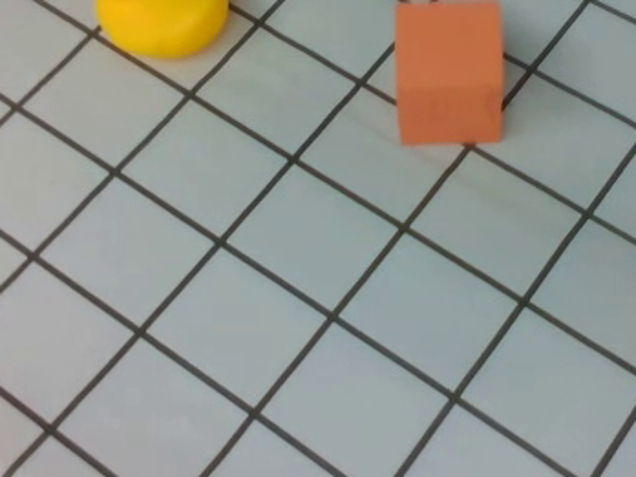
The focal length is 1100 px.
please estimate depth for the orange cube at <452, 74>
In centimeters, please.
Approximately 36.2 cm
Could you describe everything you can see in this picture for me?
An orange block and a rounded, shiny yellow object sit near the top of the view, with the yellow one cut off by the edge. Beneath them is a pale surface crossed by a grid of dark lines, and most of it is empty.
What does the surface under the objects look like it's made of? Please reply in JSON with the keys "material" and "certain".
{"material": "possibly ceramic tile or a printed sheet", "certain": false}
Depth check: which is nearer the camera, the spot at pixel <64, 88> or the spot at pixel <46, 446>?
The spot at pixel <46, 446>
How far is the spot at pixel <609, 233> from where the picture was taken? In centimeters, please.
Approximately 36.9 cm
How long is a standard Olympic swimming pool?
50 metres
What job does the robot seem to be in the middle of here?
It isn't clear from this one view, but it may be getting ready to pick up one of the objects on the surface.
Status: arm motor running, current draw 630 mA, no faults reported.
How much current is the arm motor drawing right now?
The arm motor is drawing 630 mA.
